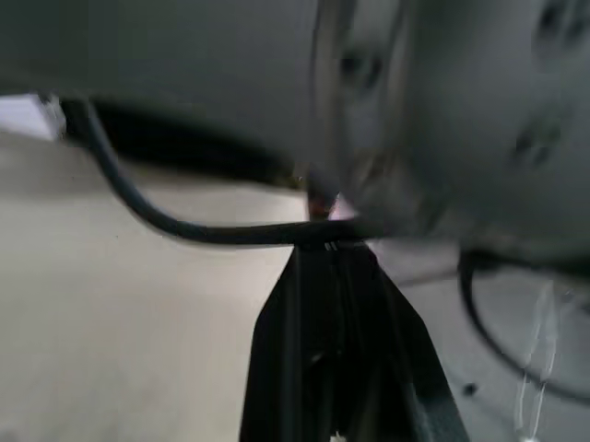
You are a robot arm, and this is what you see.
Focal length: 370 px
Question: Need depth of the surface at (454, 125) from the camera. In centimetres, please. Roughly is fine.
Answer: around 7 centimetres

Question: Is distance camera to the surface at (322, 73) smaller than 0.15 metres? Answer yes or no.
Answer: yes

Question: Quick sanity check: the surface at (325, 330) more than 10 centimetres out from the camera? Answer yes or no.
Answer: no

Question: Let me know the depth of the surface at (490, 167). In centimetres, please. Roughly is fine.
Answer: around 7 centimetres

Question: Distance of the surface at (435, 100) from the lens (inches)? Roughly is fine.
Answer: around 3 inches

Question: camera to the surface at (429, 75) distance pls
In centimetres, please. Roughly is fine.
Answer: around 7 centimetres

